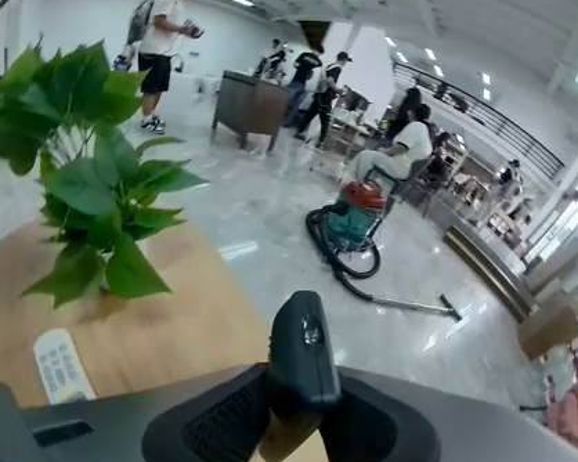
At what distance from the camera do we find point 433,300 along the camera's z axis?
1321mm

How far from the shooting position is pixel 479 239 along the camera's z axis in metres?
2.56

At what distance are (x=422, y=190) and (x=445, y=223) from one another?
695mm

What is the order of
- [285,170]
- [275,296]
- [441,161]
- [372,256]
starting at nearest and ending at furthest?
[275,296] → [372,256] → [285,170] → [441,161]

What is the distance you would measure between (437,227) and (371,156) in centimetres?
184.3

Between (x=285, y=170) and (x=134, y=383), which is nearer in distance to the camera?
(x=134, y=383)

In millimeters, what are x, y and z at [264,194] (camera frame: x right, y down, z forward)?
(-187, -286, 1617)

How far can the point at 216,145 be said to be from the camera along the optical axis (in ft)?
6.99

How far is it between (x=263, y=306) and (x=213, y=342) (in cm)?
61.8

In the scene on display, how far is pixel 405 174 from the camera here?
191.3cm

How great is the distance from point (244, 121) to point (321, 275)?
183.7 centimetres

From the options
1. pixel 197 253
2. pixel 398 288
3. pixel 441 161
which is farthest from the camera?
pixel 441 161

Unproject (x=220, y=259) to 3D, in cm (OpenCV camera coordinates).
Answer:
(-12.6, 5.0, 36.9)

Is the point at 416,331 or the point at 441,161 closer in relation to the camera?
the point at 416,331

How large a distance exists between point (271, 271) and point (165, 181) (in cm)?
83.8

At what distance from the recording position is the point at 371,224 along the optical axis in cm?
126.9

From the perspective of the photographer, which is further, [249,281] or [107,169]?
[249,281]

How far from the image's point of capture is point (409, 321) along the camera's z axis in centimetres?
106.4

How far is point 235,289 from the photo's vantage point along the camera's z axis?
33.0 centimetres

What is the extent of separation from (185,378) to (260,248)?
0.93m

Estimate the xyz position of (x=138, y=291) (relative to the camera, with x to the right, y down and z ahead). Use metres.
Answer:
(-0.134, 0.050, 0.156)

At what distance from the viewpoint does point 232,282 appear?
0.34 metres

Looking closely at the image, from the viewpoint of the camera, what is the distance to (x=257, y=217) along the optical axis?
4.398 feet
